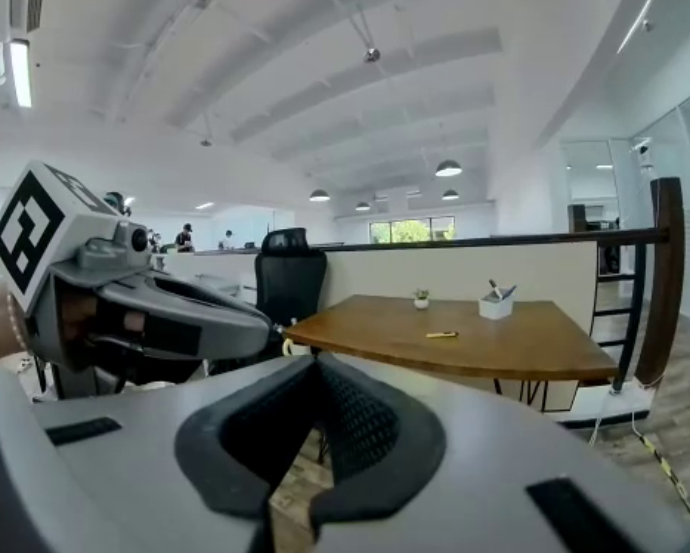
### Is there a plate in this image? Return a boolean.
false

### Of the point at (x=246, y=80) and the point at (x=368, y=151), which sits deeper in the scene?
point at (x=368, y=151)

